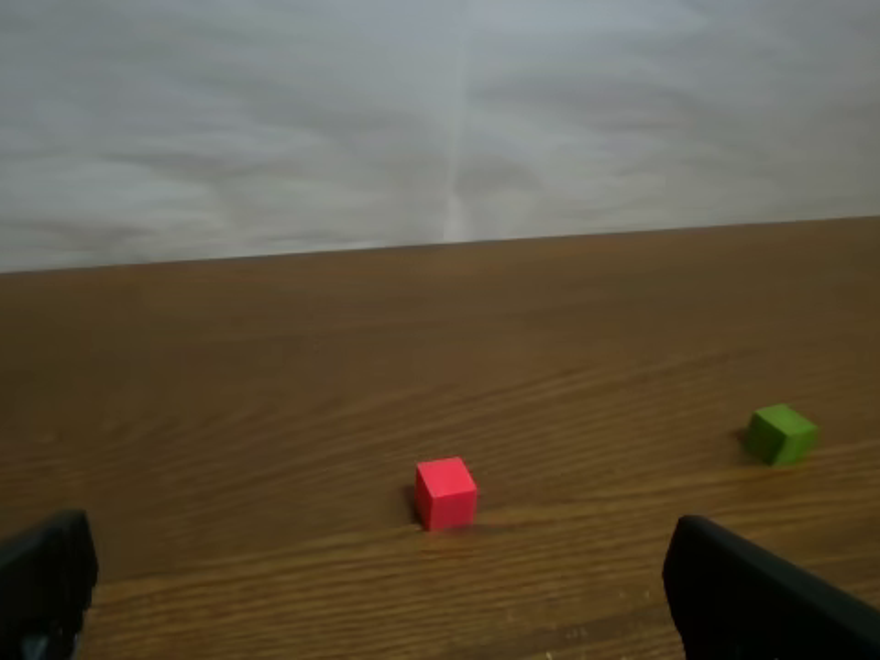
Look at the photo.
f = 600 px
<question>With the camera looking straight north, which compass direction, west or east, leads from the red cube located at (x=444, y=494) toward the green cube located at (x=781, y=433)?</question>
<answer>east</answer>
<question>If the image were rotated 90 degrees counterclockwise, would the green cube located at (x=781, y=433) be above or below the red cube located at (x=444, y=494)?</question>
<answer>above</answer>
